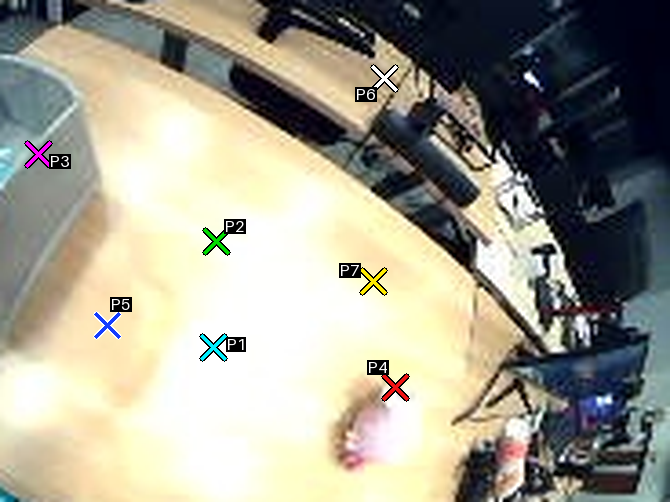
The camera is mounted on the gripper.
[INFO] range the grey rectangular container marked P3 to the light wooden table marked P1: 0.32m
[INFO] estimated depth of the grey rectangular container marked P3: 0.15m
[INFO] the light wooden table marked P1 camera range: 0.34m
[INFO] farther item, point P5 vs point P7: Point P7
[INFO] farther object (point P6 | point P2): Point P6
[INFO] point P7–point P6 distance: 0.53m
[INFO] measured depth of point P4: 0.42m
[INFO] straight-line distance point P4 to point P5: 0.44m
